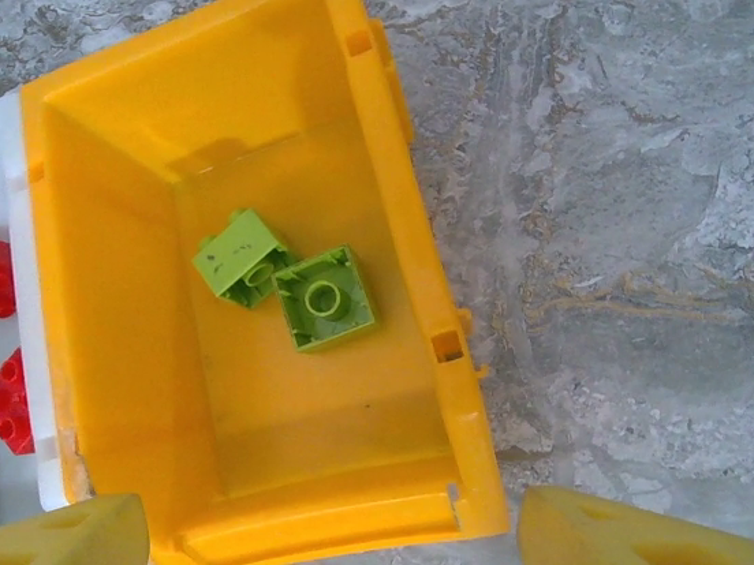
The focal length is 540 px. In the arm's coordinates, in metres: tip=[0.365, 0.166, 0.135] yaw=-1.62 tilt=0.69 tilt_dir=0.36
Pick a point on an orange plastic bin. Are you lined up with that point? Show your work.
Orange plastic bin: at (107, 328)
Going straight down, the gripper lands at: (411, 469)
Offset right in the image ≈ -0.094 m
Offset up in the image ≈ 0.047 m
Image right, in the arm's axes = (cos(yaw), sin(yaw)) = (cos(-1.62), sin(-1.62)) = (-0.049, -0.999)
Image up, in the arm's axes = (-sin(yaw), cos(yaw)) = (0.999, -0.049)
Move = offset right × image right + offset up × image up = -0.094 × (-0.049, -0.999) + 0.047 × (0.999, -0.049) = (0.052, 0.092) m
Goal = tip + move = (0.365, 0.166) + (0.052, 0.092) = (0.417, 0.258) m
Length of the move = √(0.052² + 0.092²) = 0.106 m
Lined up (within 0.02 m)? 0.106 ≥ 0.02, so no
